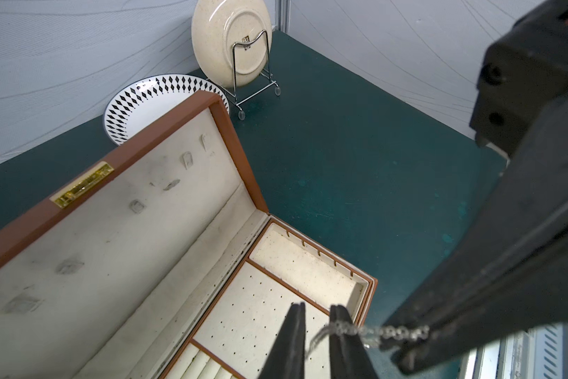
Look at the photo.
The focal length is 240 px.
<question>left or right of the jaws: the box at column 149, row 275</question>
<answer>left</answer>
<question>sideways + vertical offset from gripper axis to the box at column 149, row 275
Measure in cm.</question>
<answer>left 15.6; down 7.9</answer>
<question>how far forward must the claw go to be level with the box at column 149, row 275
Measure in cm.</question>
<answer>9.5</answer>
